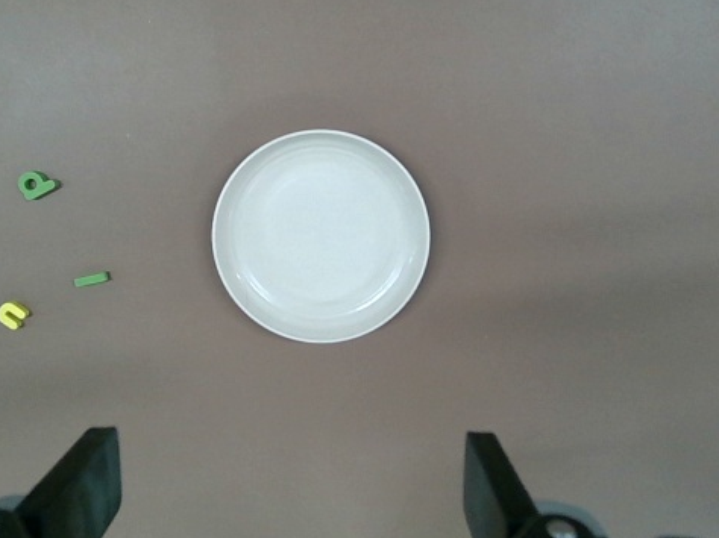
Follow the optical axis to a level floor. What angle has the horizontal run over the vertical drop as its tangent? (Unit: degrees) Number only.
15
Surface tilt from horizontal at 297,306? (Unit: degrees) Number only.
18
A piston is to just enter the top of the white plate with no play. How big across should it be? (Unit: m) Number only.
0.187
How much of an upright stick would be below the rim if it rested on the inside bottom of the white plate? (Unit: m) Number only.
0.019
